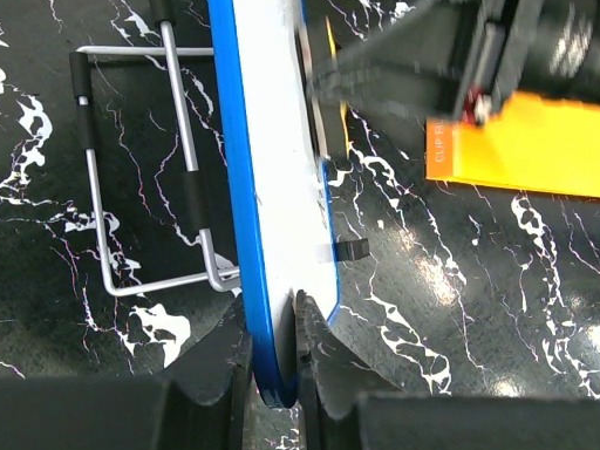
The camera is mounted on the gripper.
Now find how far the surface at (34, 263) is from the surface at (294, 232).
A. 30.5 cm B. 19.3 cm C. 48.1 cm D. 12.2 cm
B
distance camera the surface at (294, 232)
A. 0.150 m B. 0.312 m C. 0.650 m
A
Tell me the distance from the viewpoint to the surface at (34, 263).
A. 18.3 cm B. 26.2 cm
B
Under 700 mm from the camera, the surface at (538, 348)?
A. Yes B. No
A
